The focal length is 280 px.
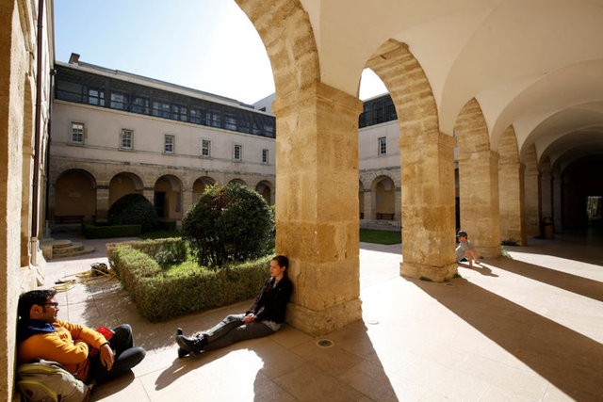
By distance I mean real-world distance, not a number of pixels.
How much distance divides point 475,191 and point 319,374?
8.27 metres

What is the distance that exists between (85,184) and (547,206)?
29.7m

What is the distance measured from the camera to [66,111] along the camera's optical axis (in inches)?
678

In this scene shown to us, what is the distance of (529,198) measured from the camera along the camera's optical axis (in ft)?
45.9

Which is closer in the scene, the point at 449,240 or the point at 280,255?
the point at 280,255

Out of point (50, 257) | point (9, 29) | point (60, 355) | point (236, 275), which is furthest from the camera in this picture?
point (50, 257)

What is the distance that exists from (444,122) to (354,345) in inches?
205

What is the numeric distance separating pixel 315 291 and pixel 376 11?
12.9 ft

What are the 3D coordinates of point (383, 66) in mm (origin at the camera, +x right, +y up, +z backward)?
(1733, 2833, -5965)

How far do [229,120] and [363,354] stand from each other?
2381cm

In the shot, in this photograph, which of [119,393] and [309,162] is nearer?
[119,393]

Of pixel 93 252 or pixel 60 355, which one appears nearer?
pixel 60 355

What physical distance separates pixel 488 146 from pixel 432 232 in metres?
4.34

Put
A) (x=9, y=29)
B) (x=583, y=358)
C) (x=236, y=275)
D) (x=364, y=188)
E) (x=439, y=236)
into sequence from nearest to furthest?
(x=9, y=29) < (x=583, y=358) < (x=236, y=275) < (x=439, y=236) < (x=364, y=188)

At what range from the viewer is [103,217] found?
1792 cm

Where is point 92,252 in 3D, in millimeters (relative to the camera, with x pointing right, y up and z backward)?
(-7747, -1924, -10531)

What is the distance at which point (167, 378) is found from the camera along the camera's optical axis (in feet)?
8.91

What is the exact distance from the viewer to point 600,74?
22.0ft

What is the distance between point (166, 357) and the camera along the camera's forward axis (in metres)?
3.15

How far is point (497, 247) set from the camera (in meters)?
8.59

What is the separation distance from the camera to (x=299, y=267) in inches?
151

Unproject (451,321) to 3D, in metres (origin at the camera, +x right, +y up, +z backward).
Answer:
(2.11, -1.70, -3.99)

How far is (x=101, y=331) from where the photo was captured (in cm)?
285
